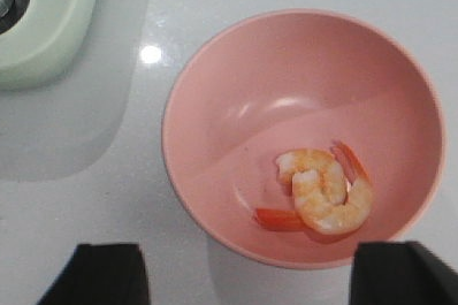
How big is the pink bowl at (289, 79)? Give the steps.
True span ≈ 13.3 cm
Opposite edges: (162, 139), (443, 139)
Span in pixels = 443 - 162 = 281 px
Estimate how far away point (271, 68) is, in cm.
31.5
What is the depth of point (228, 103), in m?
0.314
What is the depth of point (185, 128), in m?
0.287
